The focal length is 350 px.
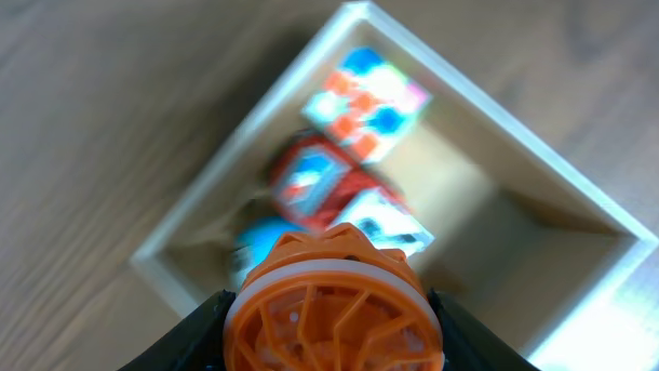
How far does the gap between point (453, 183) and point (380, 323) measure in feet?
0.707

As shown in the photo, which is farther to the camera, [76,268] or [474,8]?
[76,268]

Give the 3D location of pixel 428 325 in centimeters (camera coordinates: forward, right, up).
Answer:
(7.3, 2.1, -2.9)

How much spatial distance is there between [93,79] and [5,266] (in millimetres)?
190

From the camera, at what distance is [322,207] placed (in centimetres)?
22.1

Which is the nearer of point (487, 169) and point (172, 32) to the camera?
point (487, 169)

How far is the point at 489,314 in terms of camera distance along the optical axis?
24.8 cm

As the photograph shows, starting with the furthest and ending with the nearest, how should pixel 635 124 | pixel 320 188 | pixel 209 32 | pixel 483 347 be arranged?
pixel 209 32 > pixel 635 124 > pixel 320 188 > pixel 483 347

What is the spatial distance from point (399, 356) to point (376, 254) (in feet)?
0.072

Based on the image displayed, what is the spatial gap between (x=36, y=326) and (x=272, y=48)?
1.067 ft

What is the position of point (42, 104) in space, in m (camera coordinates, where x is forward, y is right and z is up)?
(0.320, -0.266, 0.075)

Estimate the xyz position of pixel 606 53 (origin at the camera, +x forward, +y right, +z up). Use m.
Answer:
(0.263, 0.208, 0.099)

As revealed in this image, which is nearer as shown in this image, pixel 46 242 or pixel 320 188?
pixel 320 188

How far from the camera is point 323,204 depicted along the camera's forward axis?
221 mm

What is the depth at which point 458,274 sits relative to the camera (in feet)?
0.878

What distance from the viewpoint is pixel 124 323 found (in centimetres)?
30.0

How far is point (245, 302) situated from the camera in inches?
3.07

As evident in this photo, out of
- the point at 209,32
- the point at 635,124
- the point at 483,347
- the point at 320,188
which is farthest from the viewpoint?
the point at 209,32

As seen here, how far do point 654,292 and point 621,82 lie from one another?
0.154 metres

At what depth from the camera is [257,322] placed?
79mm

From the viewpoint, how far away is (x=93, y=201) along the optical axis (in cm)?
30.9

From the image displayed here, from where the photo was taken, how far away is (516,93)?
26.9cm

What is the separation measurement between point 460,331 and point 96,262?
0.335 m
